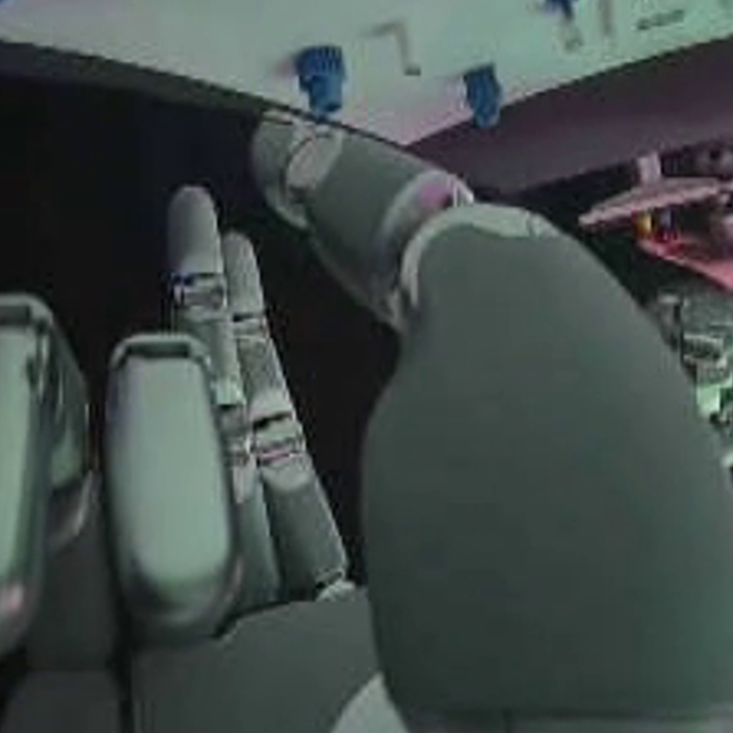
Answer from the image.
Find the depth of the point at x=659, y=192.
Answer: 51.8 inches.
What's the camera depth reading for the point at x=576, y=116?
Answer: 13.3 inches.
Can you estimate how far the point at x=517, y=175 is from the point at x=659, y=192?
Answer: 45.4 inches.
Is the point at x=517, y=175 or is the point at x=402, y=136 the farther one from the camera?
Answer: The point at x=517, y=175.
